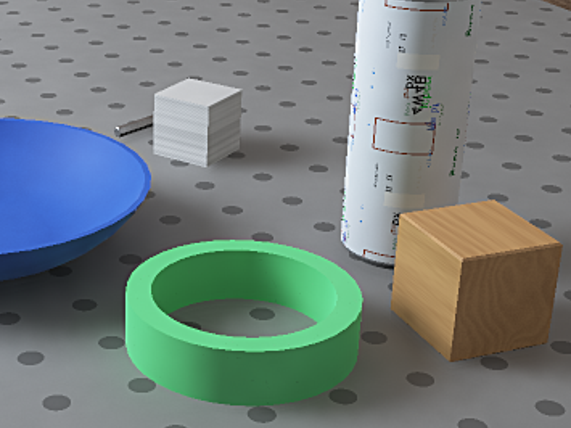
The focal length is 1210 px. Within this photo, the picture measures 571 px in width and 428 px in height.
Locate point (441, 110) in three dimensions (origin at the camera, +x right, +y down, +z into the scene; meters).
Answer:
(0.068, -0.046, 0.545)

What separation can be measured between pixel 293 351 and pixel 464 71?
0.160 m

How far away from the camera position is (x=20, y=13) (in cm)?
96.6

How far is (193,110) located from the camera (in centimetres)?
67.4

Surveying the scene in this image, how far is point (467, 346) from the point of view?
1.655 ft

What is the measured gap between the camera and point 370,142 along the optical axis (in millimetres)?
556

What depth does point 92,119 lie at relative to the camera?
0.746 metres

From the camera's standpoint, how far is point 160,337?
46.6 cm

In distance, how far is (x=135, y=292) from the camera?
0.493 m

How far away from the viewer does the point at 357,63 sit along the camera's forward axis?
554 millimetres

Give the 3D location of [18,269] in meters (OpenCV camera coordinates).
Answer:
(-0.114, 0.024, 0.510)

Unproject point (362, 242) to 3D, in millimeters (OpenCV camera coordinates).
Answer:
(36, 13, 576)

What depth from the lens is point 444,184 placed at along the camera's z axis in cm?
56.3
